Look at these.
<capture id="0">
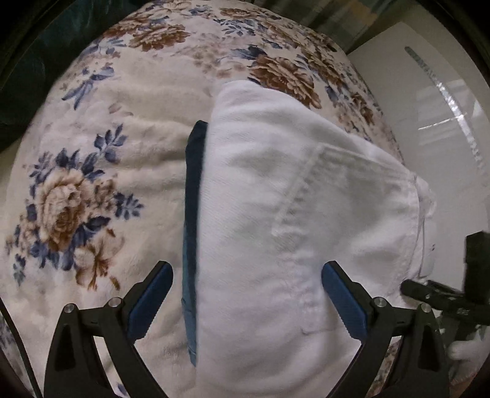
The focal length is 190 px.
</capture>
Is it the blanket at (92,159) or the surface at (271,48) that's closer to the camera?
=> The blanket at (92,159)
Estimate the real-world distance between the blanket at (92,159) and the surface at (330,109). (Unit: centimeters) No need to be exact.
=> 49 centimetres
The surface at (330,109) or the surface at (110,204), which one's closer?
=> The surface at (110,204)
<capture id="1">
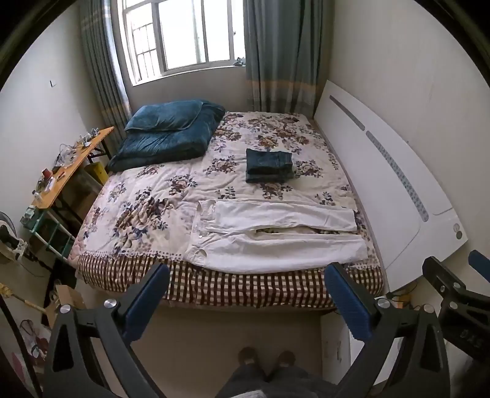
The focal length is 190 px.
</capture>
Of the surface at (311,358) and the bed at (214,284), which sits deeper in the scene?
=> The surface at (311,358)
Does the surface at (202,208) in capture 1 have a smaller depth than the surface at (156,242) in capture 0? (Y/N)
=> N
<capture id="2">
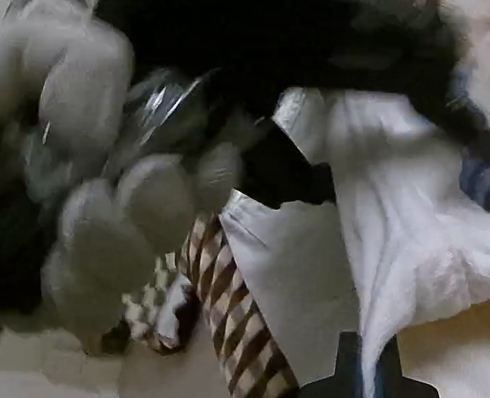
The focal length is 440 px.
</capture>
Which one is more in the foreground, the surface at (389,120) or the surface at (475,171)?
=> The surface at (475,171)
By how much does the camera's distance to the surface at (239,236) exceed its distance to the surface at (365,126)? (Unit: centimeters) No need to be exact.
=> 8 centimetres
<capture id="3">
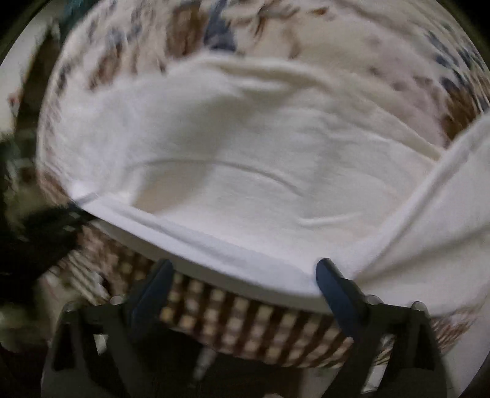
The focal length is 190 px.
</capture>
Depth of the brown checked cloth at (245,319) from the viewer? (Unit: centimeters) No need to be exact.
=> 17 centimetres
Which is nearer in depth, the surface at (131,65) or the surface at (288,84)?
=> The surface at (288,84)
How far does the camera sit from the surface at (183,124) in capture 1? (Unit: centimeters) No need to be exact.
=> 131 centimetres
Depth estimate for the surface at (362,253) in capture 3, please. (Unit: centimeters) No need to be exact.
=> 11 centimetres
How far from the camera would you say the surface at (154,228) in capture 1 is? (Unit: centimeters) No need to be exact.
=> 90 centimetres
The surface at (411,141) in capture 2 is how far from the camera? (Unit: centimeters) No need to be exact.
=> 19 centimetres
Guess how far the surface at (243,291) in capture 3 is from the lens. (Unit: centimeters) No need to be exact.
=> 16 centimetres
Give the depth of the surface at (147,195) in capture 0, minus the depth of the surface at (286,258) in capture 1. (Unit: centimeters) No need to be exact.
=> -58 centimetres
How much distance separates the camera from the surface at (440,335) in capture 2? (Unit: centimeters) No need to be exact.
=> 15 centimetres
